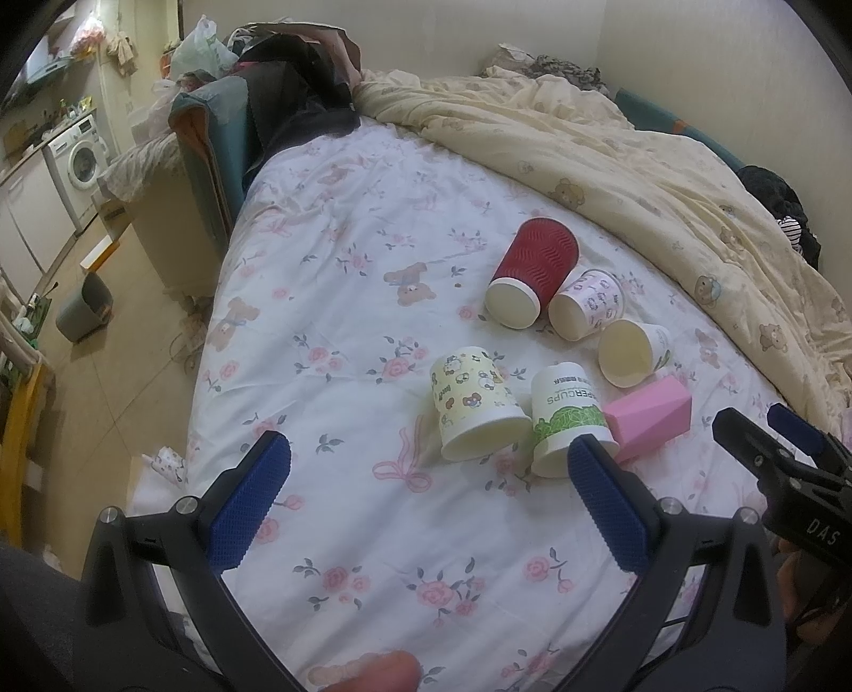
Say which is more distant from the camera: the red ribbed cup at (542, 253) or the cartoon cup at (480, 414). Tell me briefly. The red ribbed cup.
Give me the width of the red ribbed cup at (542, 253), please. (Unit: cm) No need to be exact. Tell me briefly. Approximately 7 cm.
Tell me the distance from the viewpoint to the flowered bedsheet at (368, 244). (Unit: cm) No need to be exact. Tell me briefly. 40 cm from the camera.
